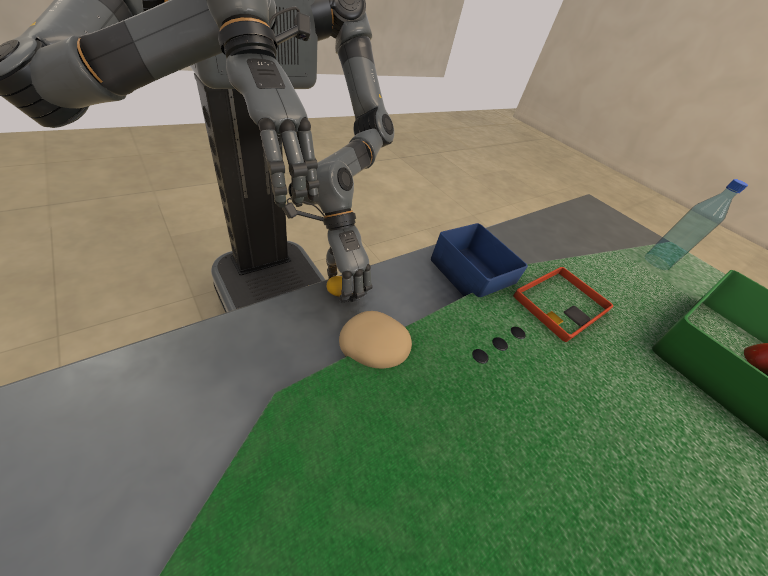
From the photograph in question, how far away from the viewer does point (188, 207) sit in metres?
1.998

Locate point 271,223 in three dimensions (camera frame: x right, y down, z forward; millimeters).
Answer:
(-452, -259, 1287)

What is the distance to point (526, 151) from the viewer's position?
3781 millimetres

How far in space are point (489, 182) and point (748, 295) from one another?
8.002 feet

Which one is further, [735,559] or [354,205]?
[354,205]

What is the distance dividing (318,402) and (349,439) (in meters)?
0.074

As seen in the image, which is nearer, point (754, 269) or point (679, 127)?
point (754, 269)

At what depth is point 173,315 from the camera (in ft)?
4.785

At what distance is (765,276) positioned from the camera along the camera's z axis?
2.704 metres

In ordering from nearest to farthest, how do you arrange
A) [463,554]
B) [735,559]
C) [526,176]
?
[463,554] → [735,559] → [526,176]

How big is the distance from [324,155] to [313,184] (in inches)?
103.08

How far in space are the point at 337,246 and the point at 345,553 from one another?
0.464 metres

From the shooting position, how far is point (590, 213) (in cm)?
120.7

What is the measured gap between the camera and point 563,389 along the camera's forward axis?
597mm

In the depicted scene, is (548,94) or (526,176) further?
(548,94)

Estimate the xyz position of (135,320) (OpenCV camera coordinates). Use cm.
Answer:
(-109.3, 14.3, 140.8)

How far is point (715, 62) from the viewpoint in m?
2.980

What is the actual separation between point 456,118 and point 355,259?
4.273 metres

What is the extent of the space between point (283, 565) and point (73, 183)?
8.470ft

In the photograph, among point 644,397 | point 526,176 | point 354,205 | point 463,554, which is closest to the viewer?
point 463,554

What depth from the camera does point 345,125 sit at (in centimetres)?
335.3

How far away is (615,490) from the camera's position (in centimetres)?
48.7

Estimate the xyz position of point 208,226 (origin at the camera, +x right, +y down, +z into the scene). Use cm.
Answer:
(-104.7, -36.7, 191.0)
